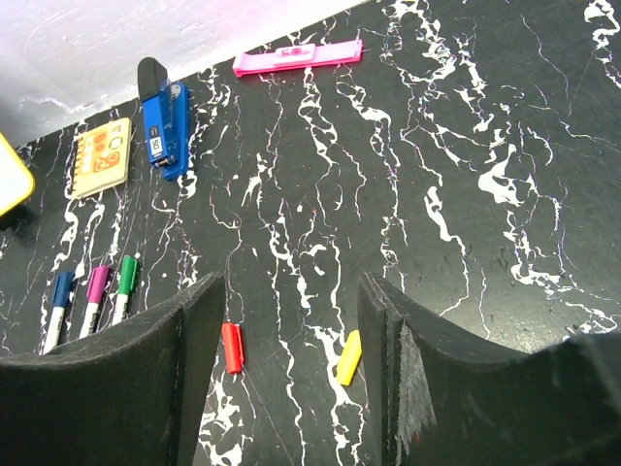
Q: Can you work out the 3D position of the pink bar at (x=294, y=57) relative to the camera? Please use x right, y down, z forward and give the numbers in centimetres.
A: [-1.9, -20.6, 43.8]
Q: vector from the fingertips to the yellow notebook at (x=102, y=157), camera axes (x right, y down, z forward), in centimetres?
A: [-25.8, -11.7, 33.4]
